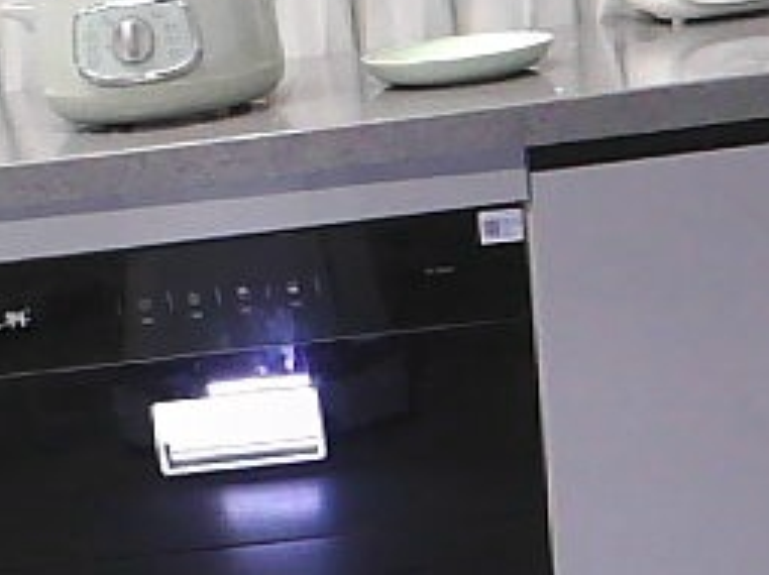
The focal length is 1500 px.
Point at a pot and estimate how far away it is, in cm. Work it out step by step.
Location: (174, 46)
Endpoints: (29, 62), (275, 31)
Size in pixels = √((275 − 29)² + (62 − 31)²) = 248 px
Physical size ≈ 24.6 cm
Distance = focal length × physical size ÷ size in pixels = 1500 × 24.6 ÷ 248 = 148.8 cm
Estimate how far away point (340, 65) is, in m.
1.811
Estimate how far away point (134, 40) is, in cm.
140.6
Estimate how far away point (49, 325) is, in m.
1.431
